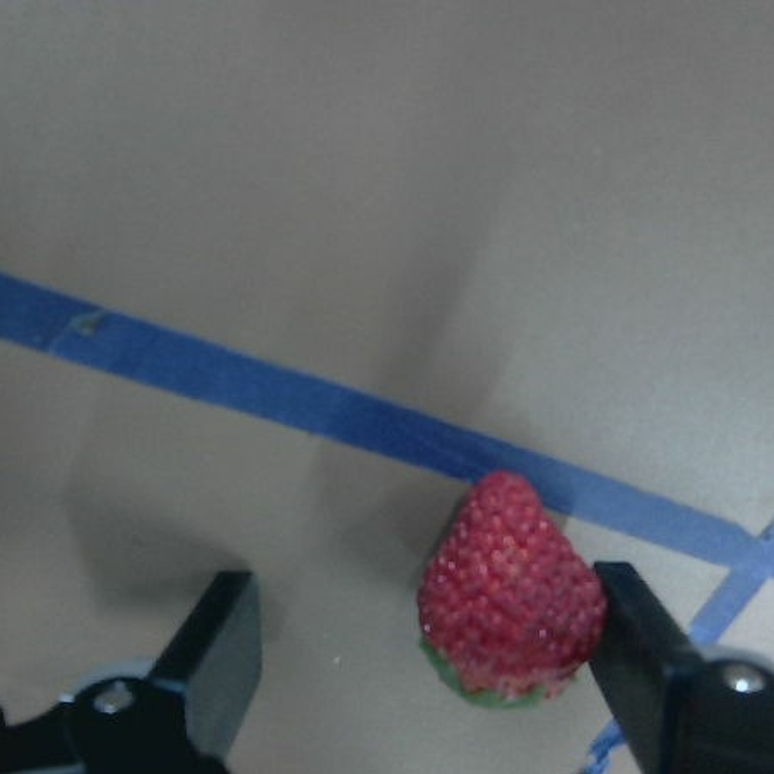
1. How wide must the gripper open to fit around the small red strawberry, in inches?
1.2
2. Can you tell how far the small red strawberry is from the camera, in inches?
5.0
